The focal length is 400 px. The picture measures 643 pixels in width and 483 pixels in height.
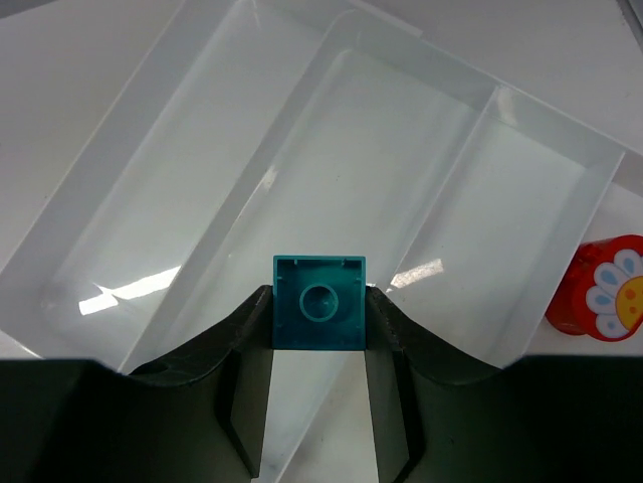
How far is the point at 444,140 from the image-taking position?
256mm

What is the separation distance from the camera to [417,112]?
25.9 centimetres

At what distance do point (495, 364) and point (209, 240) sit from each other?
189mm

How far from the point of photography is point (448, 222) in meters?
0.249

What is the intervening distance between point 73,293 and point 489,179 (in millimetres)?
277

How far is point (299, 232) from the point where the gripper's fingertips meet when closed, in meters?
0.106

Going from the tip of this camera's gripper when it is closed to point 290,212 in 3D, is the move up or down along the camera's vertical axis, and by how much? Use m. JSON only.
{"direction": "up", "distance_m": 0.038}

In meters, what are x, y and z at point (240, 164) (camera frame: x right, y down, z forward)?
(-0.051, -0.049, 0.259)

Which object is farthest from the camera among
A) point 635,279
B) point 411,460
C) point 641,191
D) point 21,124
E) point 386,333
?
point 21,124

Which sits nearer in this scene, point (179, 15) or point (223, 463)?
point (223, 463)

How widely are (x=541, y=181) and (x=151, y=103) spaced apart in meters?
0.258

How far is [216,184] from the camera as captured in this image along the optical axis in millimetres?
258

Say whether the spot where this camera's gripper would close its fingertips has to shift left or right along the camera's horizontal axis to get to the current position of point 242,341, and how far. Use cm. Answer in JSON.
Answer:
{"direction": "left", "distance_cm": 1.7}

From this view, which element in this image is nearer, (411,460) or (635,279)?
(411,460)

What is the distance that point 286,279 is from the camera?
0.136 metres

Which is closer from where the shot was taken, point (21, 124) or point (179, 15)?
point (179, 15)

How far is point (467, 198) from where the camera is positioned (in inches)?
9.87

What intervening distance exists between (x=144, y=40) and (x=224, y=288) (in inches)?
7.29

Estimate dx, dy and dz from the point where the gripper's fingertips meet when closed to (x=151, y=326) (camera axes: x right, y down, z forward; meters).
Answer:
(-0.093, 0.027, 0.070)

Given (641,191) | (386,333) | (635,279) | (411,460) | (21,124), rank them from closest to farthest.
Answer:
(411,460), (386,333), (635,279), (641,191), (21,124)

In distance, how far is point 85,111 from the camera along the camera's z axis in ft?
0.889

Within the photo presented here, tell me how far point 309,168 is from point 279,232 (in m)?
0.046

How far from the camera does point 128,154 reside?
0.261 meters

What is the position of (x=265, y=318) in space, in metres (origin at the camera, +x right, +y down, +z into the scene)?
(-0.016, 0.024, 0.120)

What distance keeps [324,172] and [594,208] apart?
15.9cm

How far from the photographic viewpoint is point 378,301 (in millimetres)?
122

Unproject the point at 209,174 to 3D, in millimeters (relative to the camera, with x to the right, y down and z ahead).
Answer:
(-71, -43, 259)
